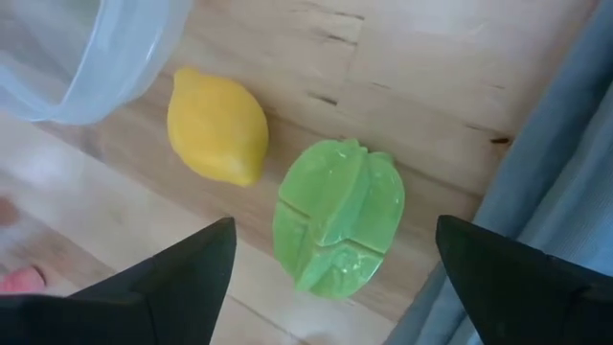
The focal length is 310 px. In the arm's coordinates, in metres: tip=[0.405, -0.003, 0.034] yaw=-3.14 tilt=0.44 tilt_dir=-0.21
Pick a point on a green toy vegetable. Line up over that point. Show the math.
Green toy vegetable: at (341, 191)
Going straight down, the gripper lands at: (339, 225)
Offset right in the image ≈ -0.001 m
Offset up in the image ≈ 0.011 m
Image right, in the arm's axes = (cos(yaw), sin(yaw)) = (cos(-3.14), sin(-3.14)) = (-1.000, -0.002)
Image up, in the arm's axes = (-sin(yaw), cos(yaw)) = (0.002, -1.000)
Move = offset right × image right + offset up × image up = -0.001 × (-1.000, -0.002) + 0.011 × (0.002, -1.000) = (0.001, -0.011) m
New position = tip + move = (0.405, -0.003) + (0.001, -0.011) = (0.406, -0.014) m
Distance to move = √(0.001² + (-0.011)²) = 0.011 m
Lined up before moving (within 0.02 m)? 0.011 < 0.02, so yes
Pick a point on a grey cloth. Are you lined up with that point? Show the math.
Grey cloth: at (548, 201)
Going straight down, the gripper lands at: (339, 225)
Offset right in the image ≈ 0.066 m
Offset up in the image ≈ 0.010 m
Image right, in the arm's axes = (cos(yaw), sin(yaw)) = (cos(-3.14), sin(-3.14)) = (-1.000, -0.002)
Image up, in the arm's axes = (-sin(yaw), cos(yaw)) = (0.002, -1.000)
Move = offset right × image right + offset up × image up = 0.066 × (-1.000, -0.002) + 0.010 × (0.002, -1.000) = (-0.066, -0.010) m
New position = tip + move = (0.405, -0.003) + (-0.066, -0.010) = (0.339, -0.013) m
Distance to move = √((-0.066)² + (-0.010)²) = 0.067 m
Lined up (within 0.02 m)? 0.067 ≥ 0.02, so no
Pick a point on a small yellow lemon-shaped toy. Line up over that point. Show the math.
Small yellow lemon-shaped toy: at (217, 128)
Going straight down, the gripper lands at: (339, 225)
Offset right in the image ≈ -0.056 m
Offset up in the image ≈ 0.030 m
Image right, in the arm's axes = (cos(yaw), sin(yaw)) = (cos(-3.14), sin(-3.14)) = (-1.000, -0.002)
Image up, in the arm's axes = (-sin(yaw), cos(yaw)) = (0.002, -1.000)
Move = offset right × image right + offset up × image up = -0.056 × (-1.000, -0.002) + 0.030 × (0.002, -1.000) = (0.056, -0.030) m
New position = tip + move = (0.405, -0.003) + (0.056, -0.030) = (0.461, -0.033) m
Distance to move = √(0.056² + (-0.030)²) = 0.064 m
Lined up before moving (within 0.02 m)? 0.064 ≥ 0.02, so no
